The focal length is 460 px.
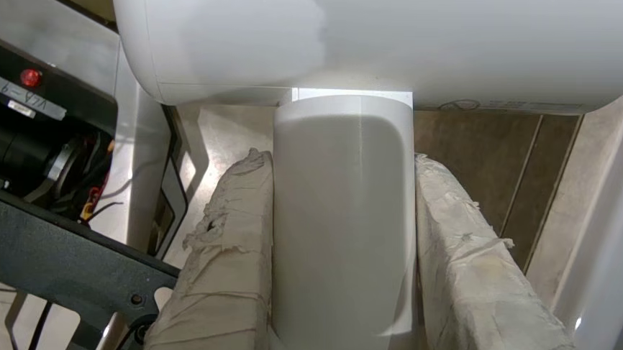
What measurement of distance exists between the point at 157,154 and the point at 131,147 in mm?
44

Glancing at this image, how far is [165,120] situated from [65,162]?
0.185 metres

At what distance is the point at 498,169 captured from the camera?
1.875 feet

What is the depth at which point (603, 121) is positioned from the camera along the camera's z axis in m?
0.457

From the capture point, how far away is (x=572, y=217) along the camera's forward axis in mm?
470

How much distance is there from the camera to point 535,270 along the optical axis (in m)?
0.480

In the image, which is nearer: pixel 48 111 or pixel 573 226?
pixel 573 226

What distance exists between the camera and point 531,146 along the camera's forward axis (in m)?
0.519

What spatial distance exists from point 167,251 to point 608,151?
682mm

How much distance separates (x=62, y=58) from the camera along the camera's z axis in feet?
2.324

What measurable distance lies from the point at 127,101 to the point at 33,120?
0.528ft

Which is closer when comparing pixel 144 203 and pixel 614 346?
pixel 614 346

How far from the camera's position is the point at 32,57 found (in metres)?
0.703

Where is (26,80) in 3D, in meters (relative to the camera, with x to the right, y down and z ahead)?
(-0.438, -0.144, 0.707)

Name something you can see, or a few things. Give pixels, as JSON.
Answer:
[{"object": "hair dryer", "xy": [407, 16]}]

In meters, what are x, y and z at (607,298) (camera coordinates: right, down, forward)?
(0.295, 0.124, 0.463)

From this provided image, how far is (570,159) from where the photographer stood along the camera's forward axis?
0.462m
